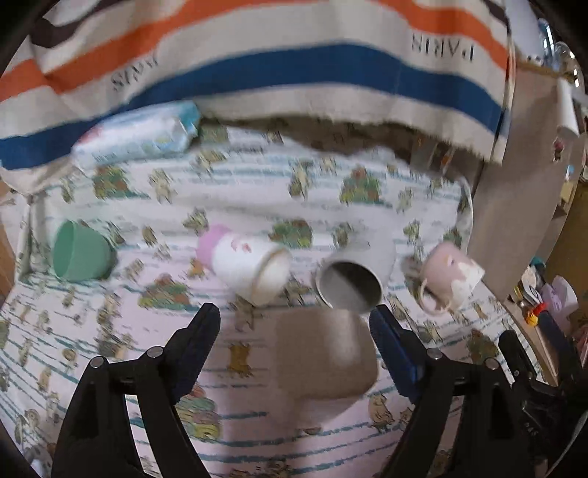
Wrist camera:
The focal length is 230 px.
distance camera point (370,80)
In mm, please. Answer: 217
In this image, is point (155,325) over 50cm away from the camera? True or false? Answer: False
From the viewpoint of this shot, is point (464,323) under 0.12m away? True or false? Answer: False
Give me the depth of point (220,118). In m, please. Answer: 0.322
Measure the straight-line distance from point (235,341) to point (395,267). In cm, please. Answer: 30.6
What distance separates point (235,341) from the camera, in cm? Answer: 22.5
